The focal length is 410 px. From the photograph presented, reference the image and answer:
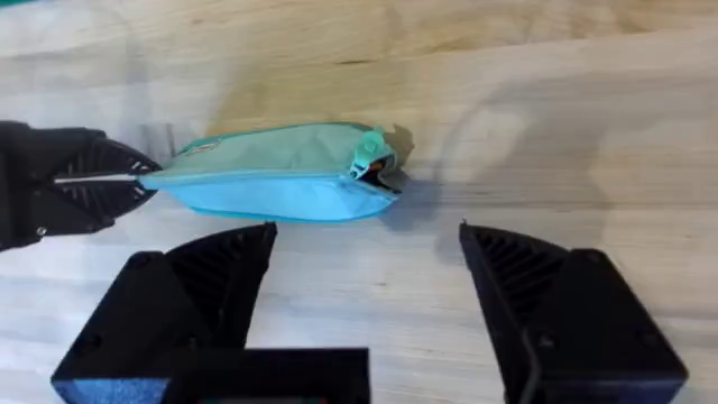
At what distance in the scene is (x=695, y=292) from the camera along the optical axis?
0.322 meters

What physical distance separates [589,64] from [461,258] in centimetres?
19.0

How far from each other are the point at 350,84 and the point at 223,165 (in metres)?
0.137

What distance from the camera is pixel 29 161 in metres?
0.319

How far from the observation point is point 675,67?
309mm

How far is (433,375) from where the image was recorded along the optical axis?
0.394 meters

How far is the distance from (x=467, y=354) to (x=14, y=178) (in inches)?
15.89

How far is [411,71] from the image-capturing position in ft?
1.195

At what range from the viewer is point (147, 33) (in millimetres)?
439

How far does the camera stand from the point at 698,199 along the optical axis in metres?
0.314

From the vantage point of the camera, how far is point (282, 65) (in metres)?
0.399

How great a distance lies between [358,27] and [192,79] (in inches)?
7.30

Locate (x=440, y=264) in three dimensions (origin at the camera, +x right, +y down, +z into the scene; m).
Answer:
(0.070, 0.063, 0.378)

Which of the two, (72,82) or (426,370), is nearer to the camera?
(426,370)

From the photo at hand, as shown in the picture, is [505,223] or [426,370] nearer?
[505,223]

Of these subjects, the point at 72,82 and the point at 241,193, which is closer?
the point at 241,193

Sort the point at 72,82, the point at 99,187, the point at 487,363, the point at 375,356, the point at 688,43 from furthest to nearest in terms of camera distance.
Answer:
the point at 72,82
the point at 375,356
the point at 487,363
the point at 99,187
the point at 688,43

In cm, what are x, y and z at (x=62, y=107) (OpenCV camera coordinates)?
(-35.6, -10.5, 48.4)

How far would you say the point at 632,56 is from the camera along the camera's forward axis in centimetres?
31.6

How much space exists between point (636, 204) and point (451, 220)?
146 millimetres

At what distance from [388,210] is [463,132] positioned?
9.8 cm

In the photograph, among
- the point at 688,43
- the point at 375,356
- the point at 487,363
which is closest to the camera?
the point at 688,43

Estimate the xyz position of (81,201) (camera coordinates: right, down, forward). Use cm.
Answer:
(-23.3, 0.4, 33.9)
